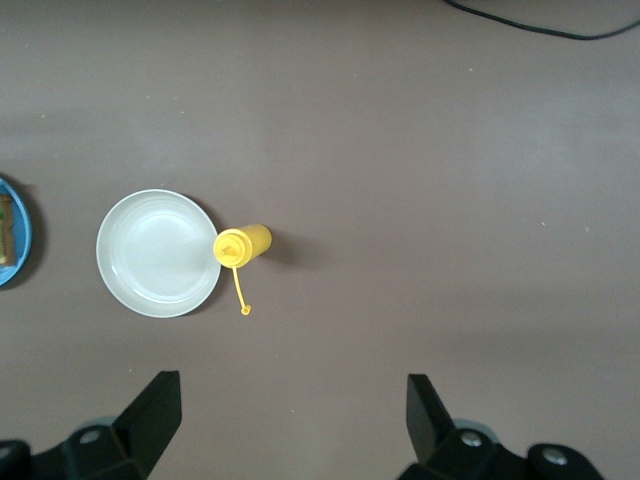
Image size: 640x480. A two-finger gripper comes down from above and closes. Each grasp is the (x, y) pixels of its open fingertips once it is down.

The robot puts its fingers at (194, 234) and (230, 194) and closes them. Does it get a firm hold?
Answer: No

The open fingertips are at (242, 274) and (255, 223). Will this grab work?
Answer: No

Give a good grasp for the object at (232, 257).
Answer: [[215, 260], [254, 223]]

